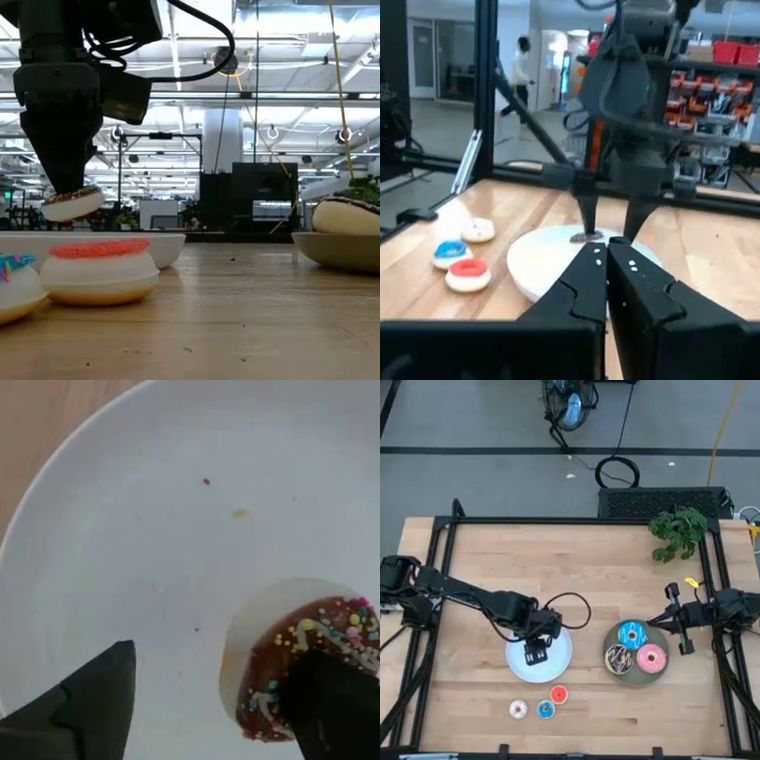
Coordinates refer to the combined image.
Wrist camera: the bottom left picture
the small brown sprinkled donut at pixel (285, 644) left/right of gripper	Right
